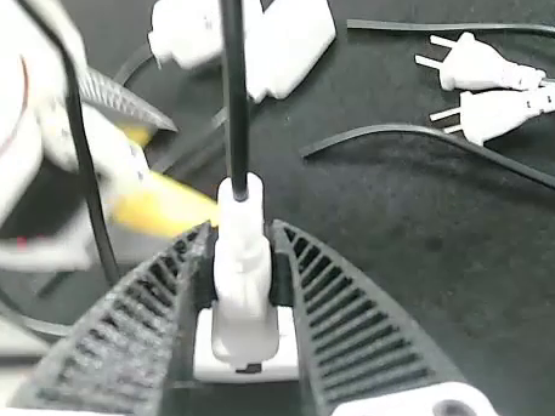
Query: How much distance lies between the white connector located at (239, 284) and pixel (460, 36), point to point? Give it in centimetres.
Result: 17.7 centimetres
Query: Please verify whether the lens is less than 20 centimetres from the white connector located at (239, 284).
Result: Yes
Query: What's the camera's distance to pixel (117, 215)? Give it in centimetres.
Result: 18.1 centimetres
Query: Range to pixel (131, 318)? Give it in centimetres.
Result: 9.8 centimetres
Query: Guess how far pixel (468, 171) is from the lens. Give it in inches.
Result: 8.5 inches
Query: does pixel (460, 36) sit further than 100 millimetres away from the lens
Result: Yes
